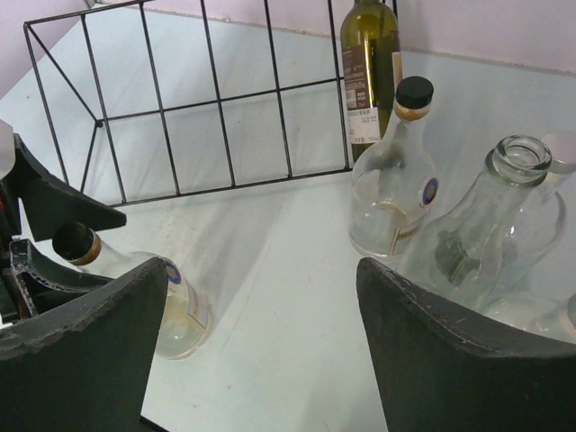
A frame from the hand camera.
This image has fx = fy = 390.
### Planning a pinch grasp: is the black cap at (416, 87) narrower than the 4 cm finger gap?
yes

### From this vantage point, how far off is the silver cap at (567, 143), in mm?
Approximately 288 mm.

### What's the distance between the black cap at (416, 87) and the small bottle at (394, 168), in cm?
It comes to 9.1 cm.

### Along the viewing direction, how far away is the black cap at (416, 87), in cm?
Its depth is about 30.9 cm.

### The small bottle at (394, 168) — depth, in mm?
Close to 379 mm.

